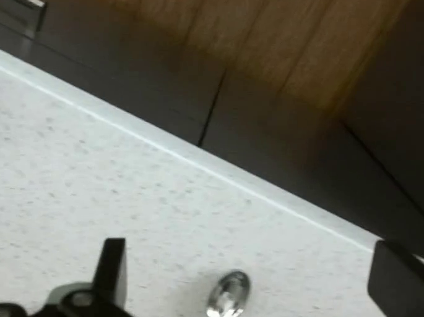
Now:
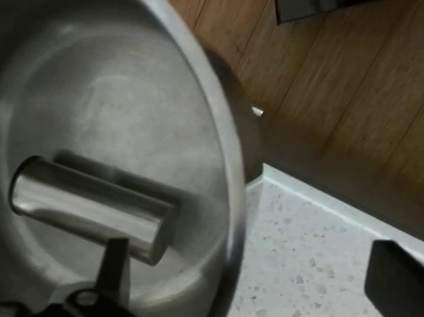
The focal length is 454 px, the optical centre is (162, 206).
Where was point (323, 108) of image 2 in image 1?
[178, 7]
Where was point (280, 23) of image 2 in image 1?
out of view
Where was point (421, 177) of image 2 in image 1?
[263, 73]
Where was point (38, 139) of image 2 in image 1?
out of view
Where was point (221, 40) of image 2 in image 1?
out of view
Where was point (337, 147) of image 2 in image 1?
[192, 46]
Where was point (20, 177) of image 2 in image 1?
out of view
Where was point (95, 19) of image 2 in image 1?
out of view
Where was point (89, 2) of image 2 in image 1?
out of view
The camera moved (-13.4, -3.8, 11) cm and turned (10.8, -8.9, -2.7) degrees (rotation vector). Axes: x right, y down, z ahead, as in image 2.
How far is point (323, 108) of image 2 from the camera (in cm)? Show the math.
Same point in image 1: (178, 7)
Lens distortion: small
Without the rotation = (178, 7) rotated by (-10.8, 8.9, 2.7) degrees = (254, 102)
Disparity in x = 254 - 323 = -69 px
Pixels from centre = 254 - 162 = 92 px
Depth = (focal length · move right - pixels from centre · move ahead) / disparity = (454 · (-13.4) - 92 · 11) / (-69) = (-6083.6 - 1012) / (-69) = -7095.6 / (-69) = 102.8 cm
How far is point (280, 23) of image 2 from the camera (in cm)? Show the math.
Same point in image 1: out of view, so can't triangulate
Estimated depth ≈ 97.3 cm
